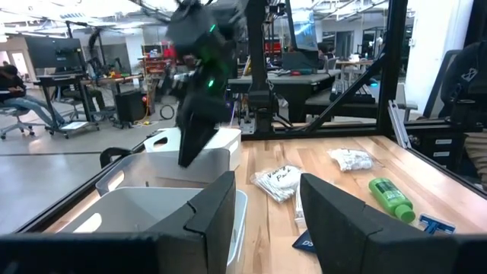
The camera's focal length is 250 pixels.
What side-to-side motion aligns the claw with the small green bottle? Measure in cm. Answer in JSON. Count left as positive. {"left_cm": -21.1}
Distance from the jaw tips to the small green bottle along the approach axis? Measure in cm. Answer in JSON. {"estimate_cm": 22.7}
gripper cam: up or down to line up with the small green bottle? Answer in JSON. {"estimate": "down"}
